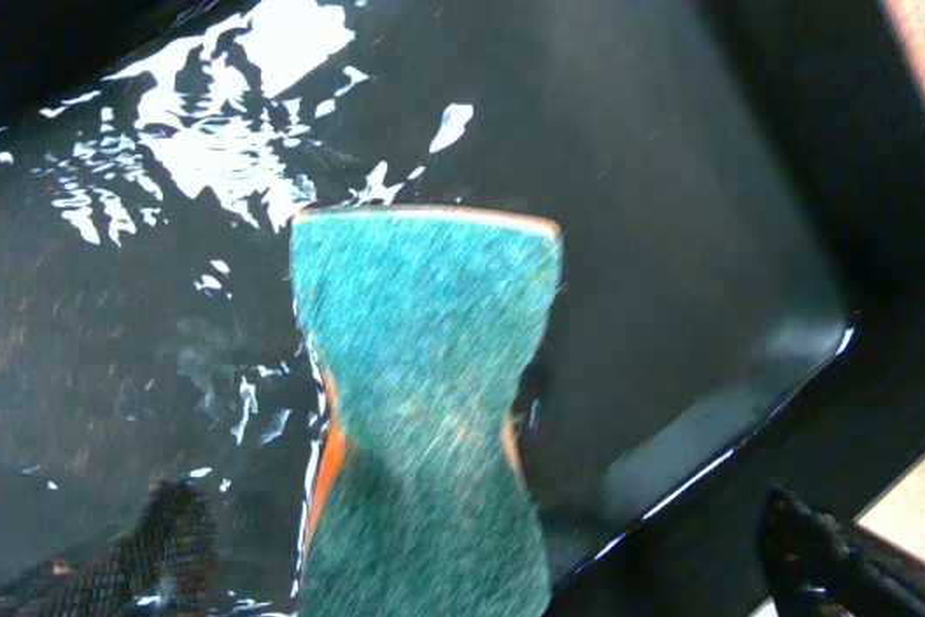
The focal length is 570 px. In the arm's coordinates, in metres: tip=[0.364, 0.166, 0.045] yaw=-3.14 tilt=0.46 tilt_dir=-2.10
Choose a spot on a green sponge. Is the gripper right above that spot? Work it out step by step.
Green sponge: pixel (424, 281)
Spot straight below the gripper: (453, 472)
Offset right in the picture: about -0.006 m
Offset up in the picture: about 0.040 m
Picture right, in the arm's axes = (cos(yaw), sin(yaw)) = (cos(-3.14), sin(-3.14)) = (-1.000, -0.002)
Picture up, in the arm's axes = (-sin(yaw), cos(yaw)) = (0.002, -1.000)
Move = offset right * picture right + offset up * picture up = -0.006 * (-1.000, -0.002) + 0.040 * (0.002, -1.000) = (0.006, -0.040) m
Target = tip + move = (0.364, 0.166) + (0.006, -0.040) = (0.370, 0.126) m
Distance to move = sqrt(0.006^2 + (-0.040)^2) = 0.040 m
Lined up (within 0.02 m)? 0.040 >= 0.02, so no
